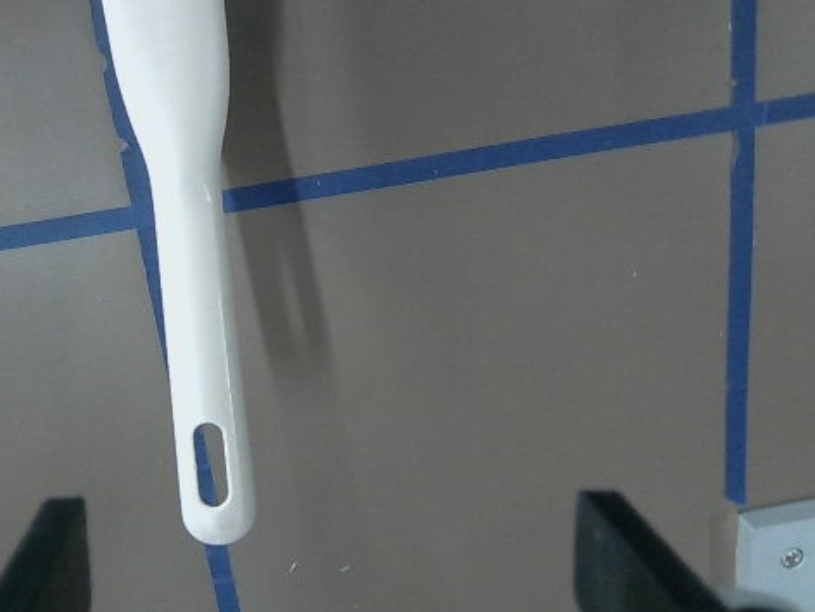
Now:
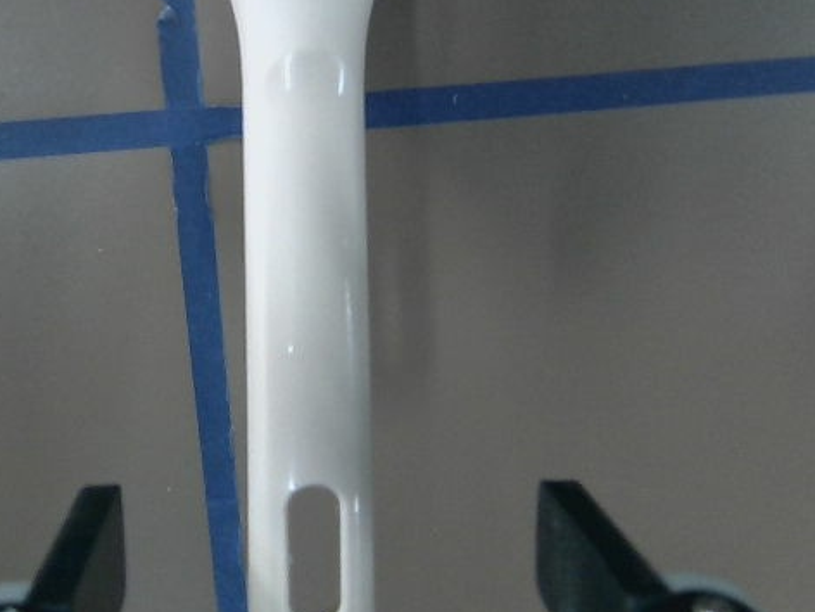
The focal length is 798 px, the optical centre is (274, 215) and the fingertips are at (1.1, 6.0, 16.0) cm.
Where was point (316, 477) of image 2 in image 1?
[207, 417]
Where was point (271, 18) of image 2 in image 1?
[164, 164]
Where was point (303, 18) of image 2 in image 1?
[180, 162]
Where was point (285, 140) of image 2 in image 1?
[178, 231]
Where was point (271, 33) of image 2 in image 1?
[166, 171]
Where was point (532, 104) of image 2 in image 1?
[372, 182]
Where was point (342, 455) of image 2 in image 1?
[222, 403]
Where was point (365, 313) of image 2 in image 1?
[233, 323]
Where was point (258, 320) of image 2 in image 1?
[171, 332]
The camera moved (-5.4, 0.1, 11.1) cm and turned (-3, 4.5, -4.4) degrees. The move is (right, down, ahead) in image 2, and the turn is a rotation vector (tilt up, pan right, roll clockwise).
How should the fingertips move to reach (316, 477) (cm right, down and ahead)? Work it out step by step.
In image 1: (207, 417)
Lens distortion: small
Without the rotation = (207, 417) rotated by (3, -4.5, 4.4) degrees = (131, 367)
Disparity in x = 131 - 316 = -185 px
Pixels from centre = 131 - 274 = -143 px
Depth = (focal length · move right - pixels from centre · move ahead) / disparity = (798 · (-5.4) - (-143) · 11.1) / (-185) = (-4309.2 - (-1587.3)) / (-185) = -2721.9 / (-185) = 14.7 cm
Right of the camera = (x - centre x) · depth / focal length = (316 - 274) · 14.7 / 798 = 0.8 cm
Down from the camera = (y - centre y) · depth / focal length = (477 - 215) · 14.7 / 798 = 4.8 cm
Offset = (right, down, depth) - fingertips = (0.8, 4.8, 14.7) - (1.1, 6.0, 16.0) = (-0.3, -1.2, -1.3) cm
Between the fingers? maybe
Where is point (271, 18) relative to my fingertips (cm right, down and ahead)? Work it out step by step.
In image 1: (164, 164)
Lens distortion: small
Without the rotation = (164, 164) rotated by (3, -4.5, 4.4) degrees = (105, 110)
Disparity in x = 105 - 271 = -166 px
Pixels from centre = 105 - 274 = -169 px
Depth = (focal length · move right - pixels from centre · move ahead) / disparity = (798 · (-5.4) - (-169) · 11.1) / (-166) = (-4309.2 - (-1875.9)) / (-166) = -2433.3 / (-166) = 14.7 cm
Right of the camera = (x - centre x) · depth / focal length = (271 - 274) · 14.7 / 798 = -0.1 cm
Down from the camera = (y - centre y) · depth / focal length = (18 - 215) · 14.7 / 798 = -3.6 cm
Offset = (right, down, depth) - fingertips = (-0.1, -3.6, 14.7) - (1.1, 6.0, 16.0) = (-1.2, -9.6, -1.3) cm
Between the fingers? no
